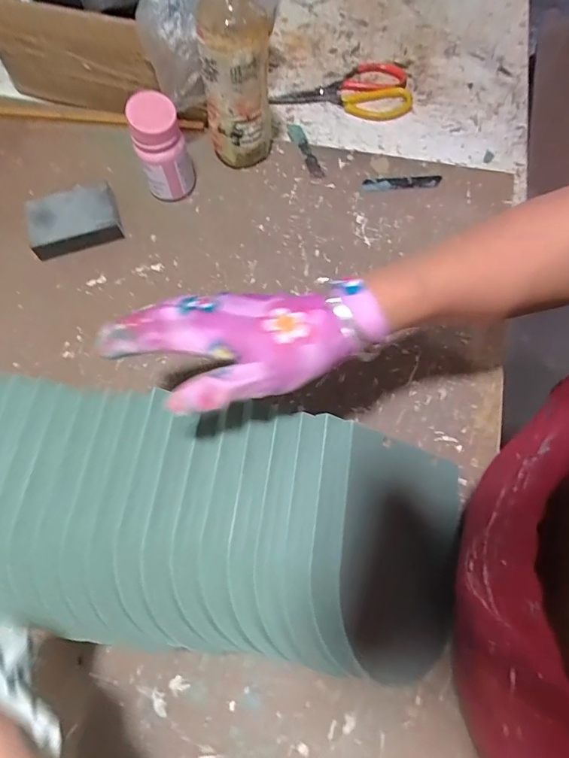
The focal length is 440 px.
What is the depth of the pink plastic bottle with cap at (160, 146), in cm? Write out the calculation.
Opposite edges: (142, 90), (176, 201)
True size ≈ 13.0 cm
Size in the image = sqrt((176 - 142)^2 + (201 - 90)^2) = 116 px
Depth = focal length * true size / size in the image = 440 * 13.0 / 116 = 49.3 cm
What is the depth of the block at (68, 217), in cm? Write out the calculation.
Opposite edges: (27, 233), (117, 207)
True size ≈ 10.8 cm
Size in the image = sqrt((117 - 27)^2 + (233 - 207)^2) = 94 px
Depth = focal length * true size / size in the image = 440 * 10.8 / 94 = 50.6 cm
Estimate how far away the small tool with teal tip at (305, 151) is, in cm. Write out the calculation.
Opposite edges: (291, 124), (318, 179)
True size ≈ 7.8 cm
Size in the image = sqrt((318 - 291)^2 + (179 - 124)^2) = 61 px
Depth = focal length * true size / size in the image = 440 * 7.8 / 61 = 56.3 cm
